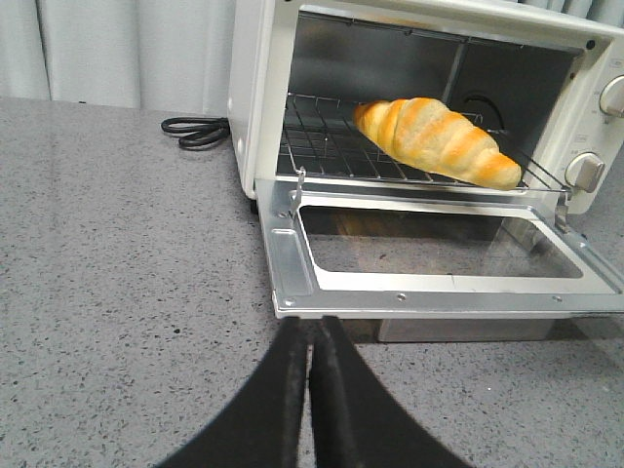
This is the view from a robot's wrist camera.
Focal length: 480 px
* **the point at (381, 208) depth from viewpoint:** 41.3 centimetres
* **3D dist the point at (153, 318) to the point at (399, 137):** 23.1 centimetres
* **the point at (471, 177) camera depth:** 38.8 centimetres
* **depth of the point at (159, 349):** 28.6 centimetres
* **the point at (399, 137) z-depth:** 39.3 centimetres
* **estimated depth of the point at (153, 318):** 30.7 centimetres
* **the point at (448, 309) depth value:** 30.6 centimetres
* **point-to-point distance the point at (471, 177)–the point at (21, 361):** 33.0 centimetres
